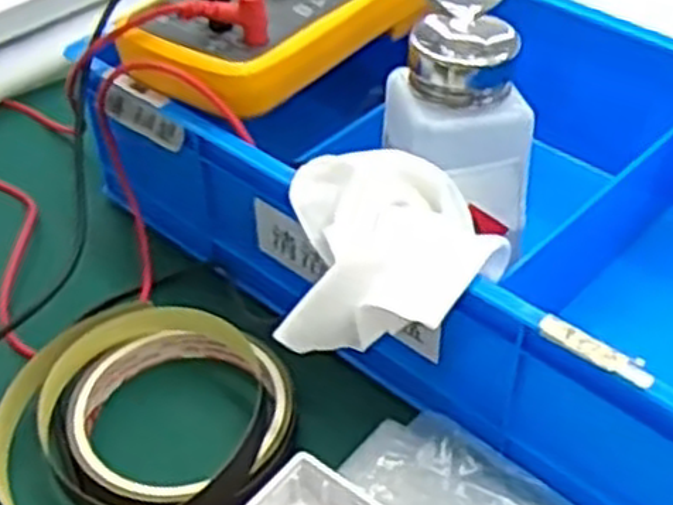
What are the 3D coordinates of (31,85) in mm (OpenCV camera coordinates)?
(-183, -100, 575)

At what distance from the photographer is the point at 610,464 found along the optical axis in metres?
0.335

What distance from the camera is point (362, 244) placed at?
1.107 feet

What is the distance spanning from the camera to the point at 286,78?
0.408 meters

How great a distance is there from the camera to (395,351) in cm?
37.4

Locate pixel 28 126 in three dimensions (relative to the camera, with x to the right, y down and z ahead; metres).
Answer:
(-0.180, -0.074, 0.561)

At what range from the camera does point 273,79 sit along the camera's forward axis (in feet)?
1.316

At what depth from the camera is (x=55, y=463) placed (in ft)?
1.221

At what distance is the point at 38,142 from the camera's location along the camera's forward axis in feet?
1.819

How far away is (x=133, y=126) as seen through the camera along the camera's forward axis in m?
0.433

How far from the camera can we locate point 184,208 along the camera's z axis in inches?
17.47

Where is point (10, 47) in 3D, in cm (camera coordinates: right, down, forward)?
(-19.5, -12.3, 57.4)
